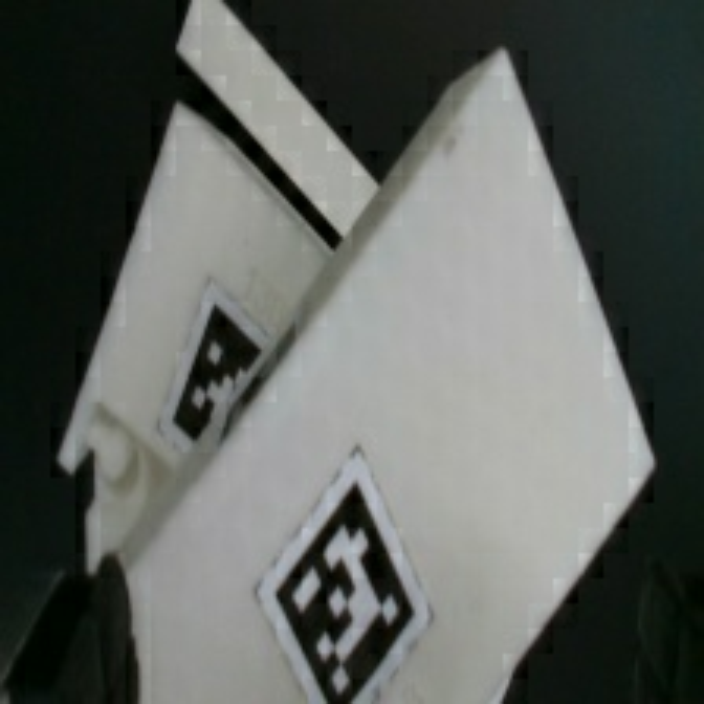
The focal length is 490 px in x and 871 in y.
### Tell me if the cabinet located at [378, 347] is farther away than the surface at [133, 83]. (yes/no)
No.

### Tell me if the surface at [124, 605] is farther away than the surface at [306, 259]. (yes/no)
No.

### Find the depth of the surface at [510, 661].
105 mm or so.

### Find the real distance, not the image one, between the surface at [306, 259] and the cabinet located at [378, 347].
Roughly 35 mm.

### What distance is the surface at [209, 674] from the camera at?
I'd estimate 96 mm.

### What's the camera's distance to the surface at [501, 655]?
Depth: 104 mm.

### how far away is the surface at [441, 601] from the camera in this shot
Close to 101 mm.

